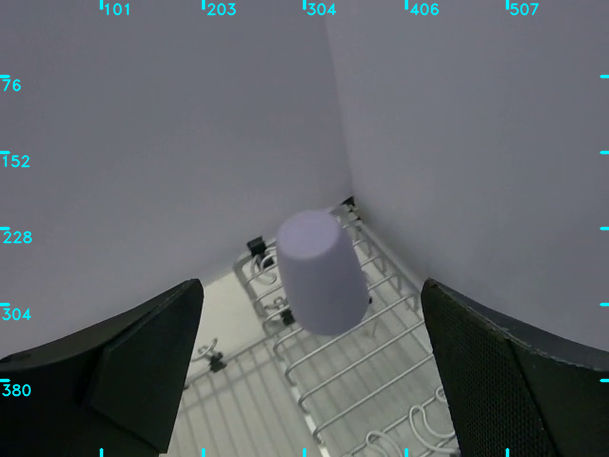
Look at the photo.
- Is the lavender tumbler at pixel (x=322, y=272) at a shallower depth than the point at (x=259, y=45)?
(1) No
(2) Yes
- 2
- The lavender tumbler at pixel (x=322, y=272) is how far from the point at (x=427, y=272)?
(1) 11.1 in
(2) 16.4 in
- 2
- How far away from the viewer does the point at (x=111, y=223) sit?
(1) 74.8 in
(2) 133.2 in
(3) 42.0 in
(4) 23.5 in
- 4
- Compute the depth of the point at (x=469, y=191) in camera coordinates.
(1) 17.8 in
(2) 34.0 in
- 1
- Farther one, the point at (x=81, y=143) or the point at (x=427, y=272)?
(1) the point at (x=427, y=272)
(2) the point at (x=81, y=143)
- 1
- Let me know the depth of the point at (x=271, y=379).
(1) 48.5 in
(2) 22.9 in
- 2
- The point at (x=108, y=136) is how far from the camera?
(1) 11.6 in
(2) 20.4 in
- 2
